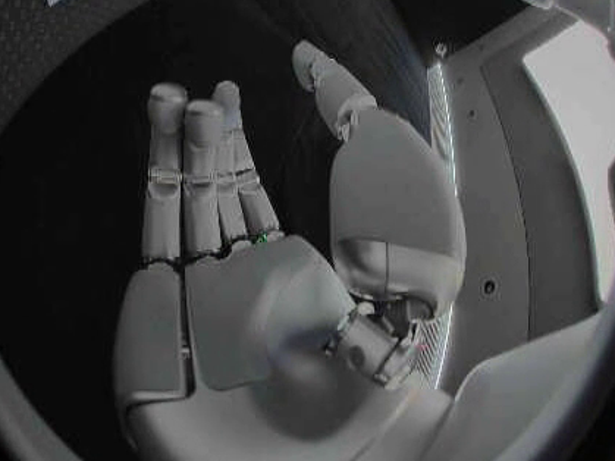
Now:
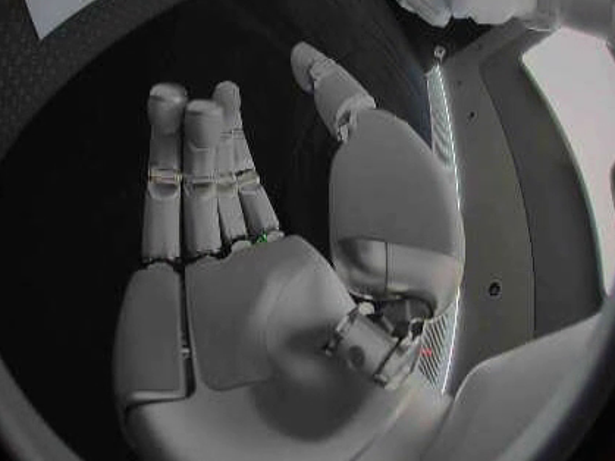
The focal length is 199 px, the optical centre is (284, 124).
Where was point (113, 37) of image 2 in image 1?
[120, 11]
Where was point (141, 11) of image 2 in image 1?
out of view
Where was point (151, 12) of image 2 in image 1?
out of view
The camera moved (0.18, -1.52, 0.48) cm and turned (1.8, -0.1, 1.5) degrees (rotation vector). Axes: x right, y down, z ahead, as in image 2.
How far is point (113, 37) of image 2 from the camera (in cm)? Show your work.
Same point in image 1: (120, 11)
Lens distortion: too large to triangulate
Depth by eye ~ 17.3 cm
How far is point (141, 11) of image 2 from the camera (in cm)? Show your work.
Same point in image 1: out of view, so can't triangulate
Depth by eye ~ 19.0 cm
